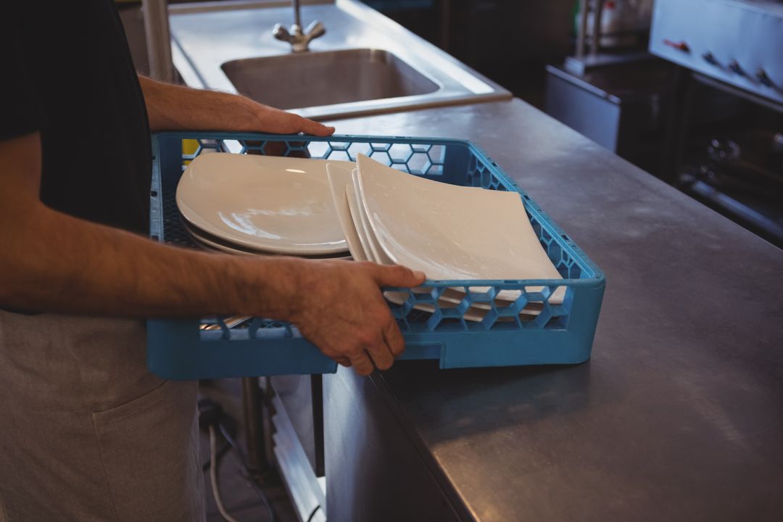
Q: From where this photo was taken, how far away is the sink basin at pixel 325,78? Round it. Don't use digits.
A: Two hundred forty-two centimetres
Q: Please identify which of the round white plate at pixel 262,202 and the blue plastic crate at pixel 413,323 is nearest the camera.
A: The blue plastic crate
Q: Distance of point 241,199 from the lens? Round it. Don't use digits.
A: One hundred forty centimetres
Q: I want to know how far the blue plastic crate at pixel 413,323 is from point 199,339. Round it. Don't use digits.
A: Twenty-two centimetres
